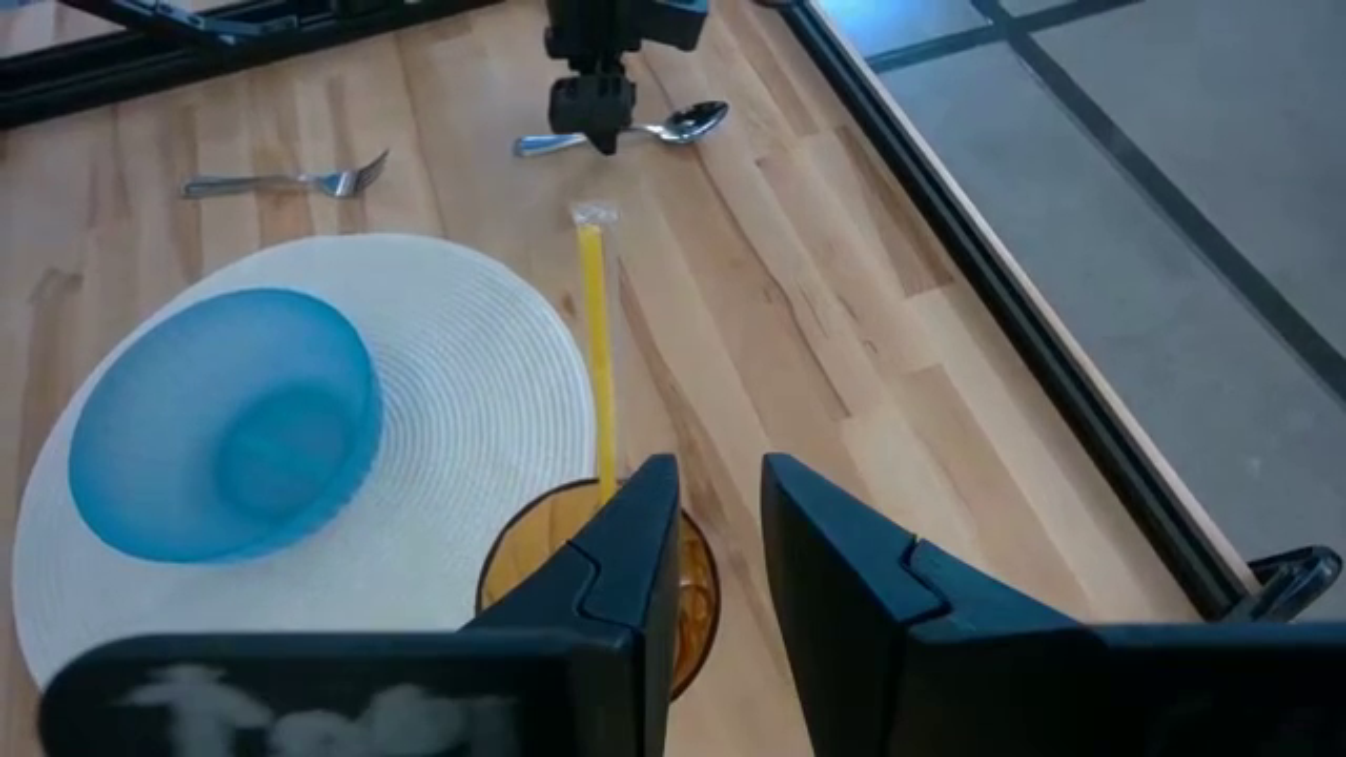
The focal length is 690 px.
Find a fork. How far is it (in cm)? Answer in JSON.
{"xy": [343, 186], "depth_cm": 55.3}
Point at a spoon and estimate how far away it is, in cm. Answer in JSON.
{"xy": [688, 125], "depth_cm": 56.3}
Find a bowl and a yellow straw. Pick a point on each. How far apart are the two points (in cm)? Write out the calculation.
Bowl: pixel (232, 417), depth: about 45.0 cm
Yellow straw: pixel (592, 234), depth: about 19.8 cm
Offset across the image: about 27.6 cm
Depth offset = 45.0 - 19.8 = 25.2 cm
Distance = sqrt(offset across the image^2 + depth offset^2) = sqrt(27.6^2 + 25.2^2) = 37.4 cm
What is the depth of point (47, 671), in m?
0.385
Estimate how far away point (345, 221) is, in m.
0.539
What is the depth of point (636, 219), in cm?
53.0
